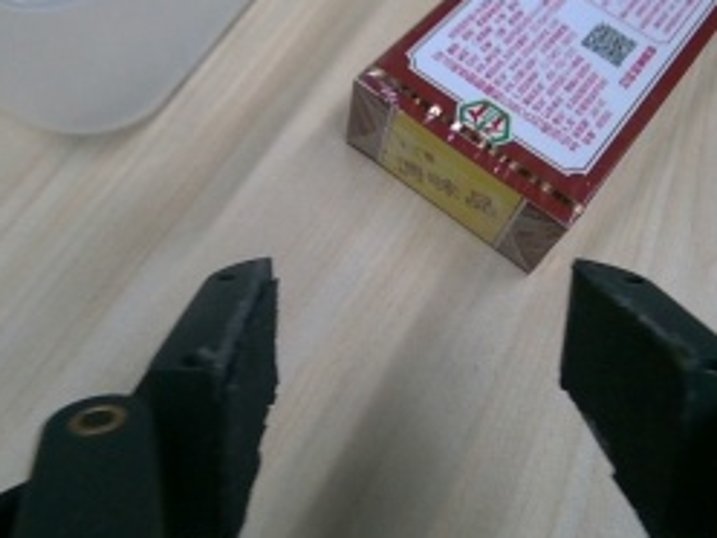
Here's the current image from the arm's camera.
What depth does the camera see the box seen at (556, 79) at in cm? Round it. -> 15 centimetres
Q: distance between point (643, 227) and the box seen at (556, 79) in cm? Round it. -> 5 centimetres
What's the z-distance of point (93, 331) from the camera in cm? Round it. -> 14 centimetres
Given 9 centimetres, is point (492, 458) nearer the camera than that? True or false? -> false
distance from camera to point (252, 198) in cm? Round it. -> 15 centimetres
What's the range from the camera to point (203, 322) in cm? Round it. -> 8 centimetres
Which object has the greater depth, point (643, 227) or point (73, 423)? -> point (643, 227)
